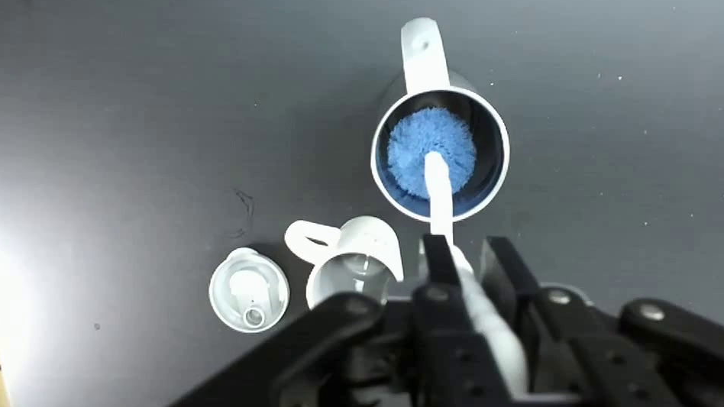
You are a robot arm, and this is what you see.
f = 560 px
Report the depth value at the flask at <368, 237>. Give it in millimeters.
509 millimeters or so.
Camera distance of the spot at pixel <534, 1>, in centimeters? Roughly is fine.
The depth is 53 centimeters.
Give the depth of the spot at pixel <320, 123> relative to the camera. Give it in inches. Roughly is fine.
22 inches.
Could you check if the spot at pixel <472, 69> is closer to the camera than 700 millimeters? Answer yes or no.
Yes
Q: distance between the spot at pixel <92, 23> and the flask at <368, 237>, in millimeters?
Around 351 millimeters, point to point.
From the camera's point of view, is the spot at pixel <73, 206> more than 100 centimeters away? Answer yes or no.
No
